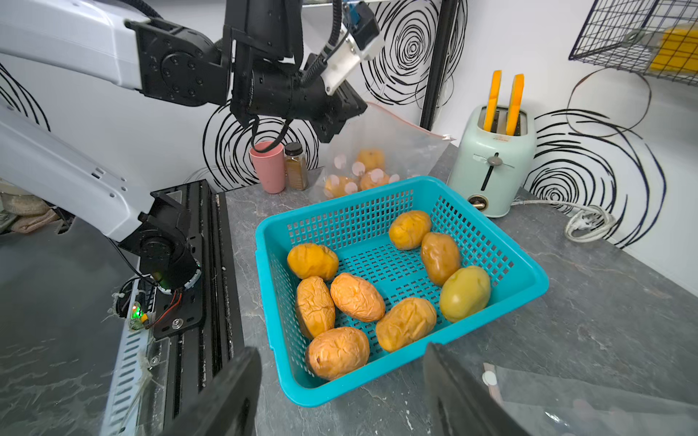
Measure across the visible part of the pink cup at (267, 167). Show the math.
Actual size ≈ 6.9 cm
Edge pixels: (254, 168), (284, 166)
Apparent size = √((284 - 254)² + (168 - 166)²) = 30 px
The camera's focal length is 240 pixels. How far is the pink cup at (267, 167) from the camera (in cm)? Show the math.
Depth = focal length × actual size / apparent size = 240 × 6.9 / 30 = 55.2 cm
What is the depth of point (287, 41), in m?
0.254
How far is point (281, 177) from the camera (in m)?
0.603
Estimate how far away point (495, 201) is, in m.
0.497
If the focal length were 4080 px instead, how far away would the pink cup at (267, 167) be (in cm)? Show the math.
Depth = focal length × actual size / apparent size = 4080 × 6.9 / 30 = 938.4 cm
